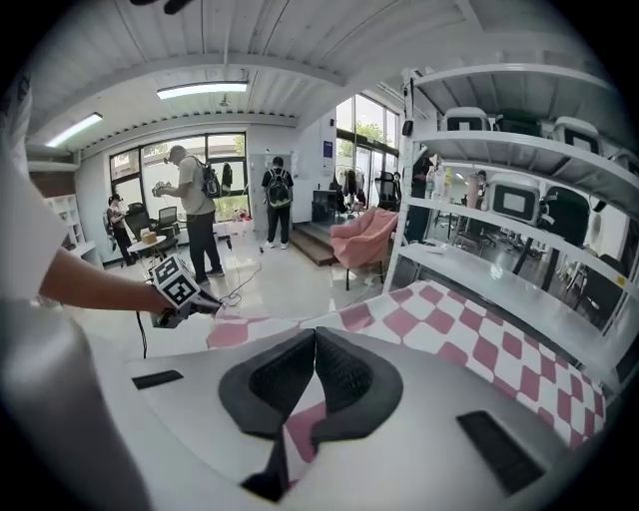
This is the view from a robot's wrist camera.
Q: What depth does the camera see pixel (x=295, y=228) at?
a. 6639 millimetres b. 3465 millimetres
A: b.
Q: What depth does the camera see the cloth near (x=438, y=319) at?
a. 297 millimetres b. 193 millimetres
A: a.
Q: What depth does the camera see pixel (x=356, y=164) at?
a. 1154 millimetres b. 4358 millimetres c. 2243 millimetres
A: b.
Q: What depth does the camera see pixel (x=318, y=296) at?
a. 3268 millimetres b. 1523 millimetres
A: b.
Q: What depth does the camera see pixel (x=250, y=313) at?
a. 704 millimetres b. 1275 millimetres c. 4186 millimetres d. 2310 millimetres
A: b.
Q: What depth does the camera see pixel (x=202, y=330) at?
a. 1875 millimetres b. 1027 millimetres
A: b.
